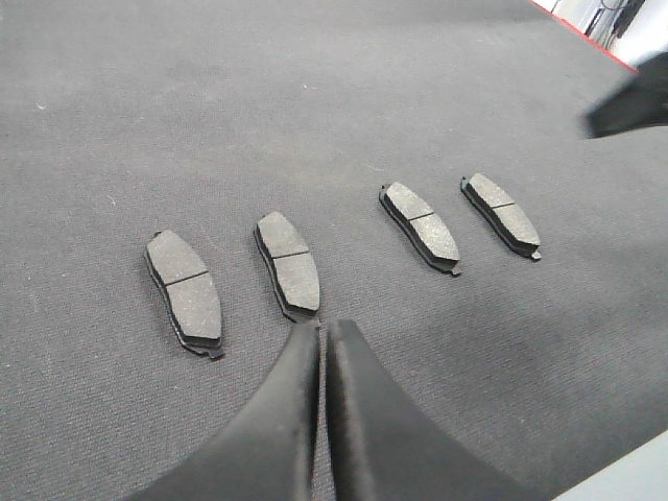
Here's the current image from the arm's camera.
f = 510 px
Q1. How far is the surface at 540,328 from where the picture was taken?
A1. Along the camera's viewing axis, the surface at 540,328 is 42.9 cm out.

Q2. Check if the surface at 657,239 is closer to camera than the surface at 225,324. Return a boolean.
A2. False

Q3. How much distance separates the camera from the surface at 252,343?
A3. Along the camera's viewing axis, the surface at 252,343 is 36.0 cm out.

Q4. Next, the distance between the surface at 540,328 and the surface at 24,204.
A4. Taking depth into account, the surface at 540,328 and the surface at 24,204 are 42.3 cm apart.

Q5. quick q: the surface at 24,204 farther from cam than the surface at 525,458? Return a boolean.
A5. True

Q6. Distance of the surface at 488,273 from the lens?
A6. The surface at 488,273 lies at roughly 45.9 cm from the camera.

